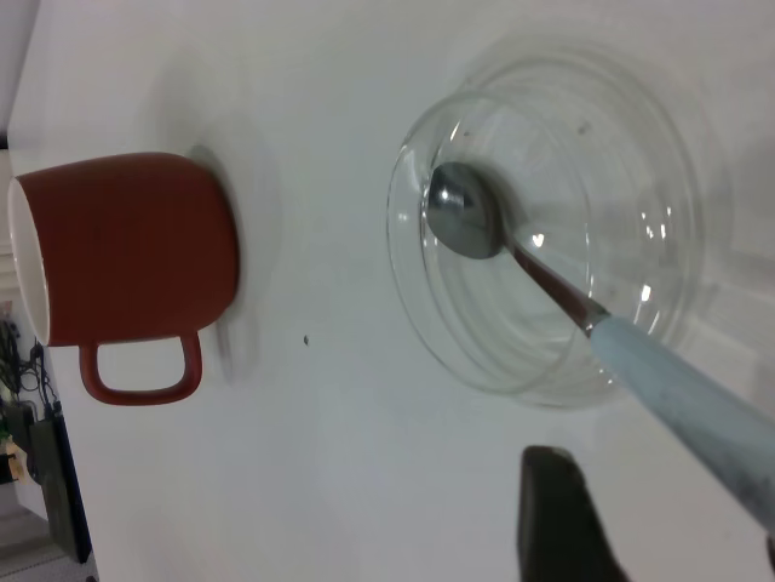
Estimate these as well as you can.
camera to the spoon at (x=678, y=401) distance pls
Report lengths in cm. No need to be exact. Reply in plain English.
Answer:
The range from the camera to the spoon at (x=678, y=401) is 12cm.
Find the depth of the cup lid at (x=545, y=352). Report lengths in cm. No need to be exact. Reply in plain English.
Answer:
From where the picture was taken, the cup lid at (x=545, y=352) is about 20cm away.
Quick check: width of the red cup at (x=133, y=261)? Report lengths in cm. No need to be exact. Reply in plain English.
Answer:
A grasp on the red cup at (x=133, y=261) requires a jaw opening of about 11cm.
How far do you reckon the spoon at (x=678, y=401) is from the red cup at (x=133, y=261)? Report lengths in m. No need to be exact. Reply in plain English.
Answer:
In the real scene, the spoon at (x=678, y=401) and the red cup at (x=133, y=261) are separated by 0.26m, point to point.
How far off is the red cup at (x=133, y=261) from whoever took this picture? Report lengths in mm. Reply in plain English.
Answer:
Along the camera's viewing axis, the red cup at (x=133, y=261) is 329mm out.
